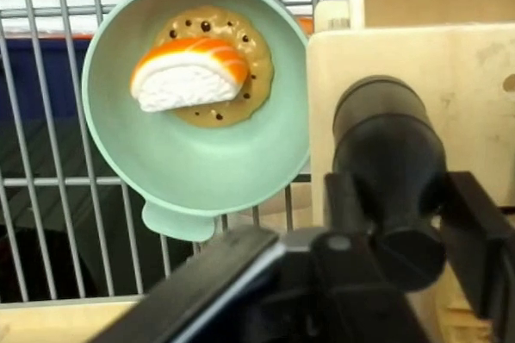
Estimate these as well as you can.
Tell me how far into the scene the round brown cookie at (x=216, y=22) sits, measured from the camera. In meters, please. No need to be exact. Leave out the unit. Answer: 0.33
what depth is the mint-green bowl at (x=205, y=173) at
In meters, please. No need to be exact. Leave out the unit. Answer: 0.34
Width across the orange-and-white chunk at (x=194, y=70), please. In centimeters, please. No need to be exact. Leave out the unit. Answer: 3
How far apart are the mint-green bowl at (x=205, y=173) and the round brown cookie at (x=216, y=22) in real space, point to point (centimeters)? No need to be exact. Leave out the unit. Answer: 8
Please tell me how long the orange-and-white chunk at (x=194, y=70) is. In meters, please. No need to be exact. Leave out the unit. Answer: 0.06
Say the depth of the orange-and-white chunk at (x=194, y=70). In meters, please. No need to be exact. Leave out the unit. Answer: 0.30
